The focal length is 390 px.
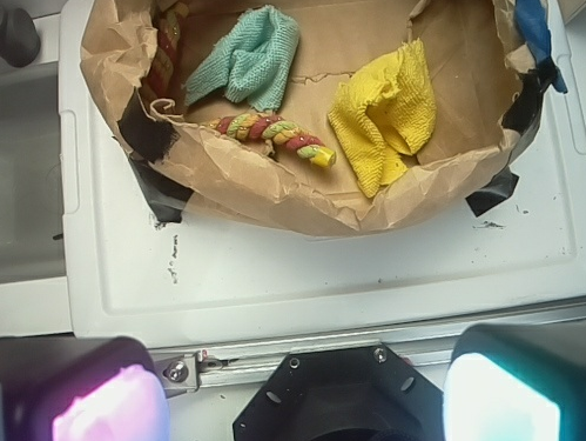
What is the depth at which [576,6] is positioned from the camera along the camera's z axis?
280 millimetres

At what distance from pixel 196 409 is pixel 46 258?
168mm

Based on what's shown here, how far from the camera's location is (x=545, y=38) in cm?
18.5

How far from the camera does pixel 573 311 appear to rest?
0.27m

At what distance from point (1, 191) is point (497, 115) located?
0.40 m

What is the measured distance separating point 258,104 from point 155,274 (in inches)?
5.76

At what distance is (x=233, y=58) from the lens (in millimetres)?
264

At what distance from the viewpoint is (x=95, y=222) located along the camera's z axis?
0.29 m

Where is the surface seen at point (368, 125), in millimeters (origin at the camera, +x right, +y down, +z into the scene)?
(47, -59, 240)

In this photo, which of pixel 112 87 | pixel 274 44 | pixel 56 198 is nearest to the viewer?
pixel 112 87

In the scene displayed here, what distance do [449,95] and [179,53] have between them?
210 millimetres

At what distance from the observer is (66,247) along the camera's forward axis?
0.29m

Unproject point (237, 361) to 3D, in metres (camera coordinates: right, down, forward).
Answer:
(-0.040, 0.102, 0.278)

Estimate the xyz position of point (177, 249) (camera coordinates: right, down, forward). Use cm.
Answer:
(-8.5, 2.2, 28.7)

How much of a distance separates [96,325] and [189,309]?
0.07 m

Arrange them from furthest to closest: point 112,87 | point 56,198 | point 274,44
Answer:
1. point 56,198
2. point 274,44
3. point 112,87

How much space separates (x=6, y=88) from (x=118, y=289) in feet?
0.68

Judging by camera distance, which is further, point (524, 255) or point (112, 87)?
point (524, 255)

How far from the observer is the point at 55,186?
12.13 inches

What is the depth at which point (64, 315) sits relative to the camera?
29.1 cm

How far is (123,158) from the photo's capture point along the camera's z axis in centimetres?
29.5

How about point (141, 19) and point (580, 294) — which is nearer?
point (141, 19)
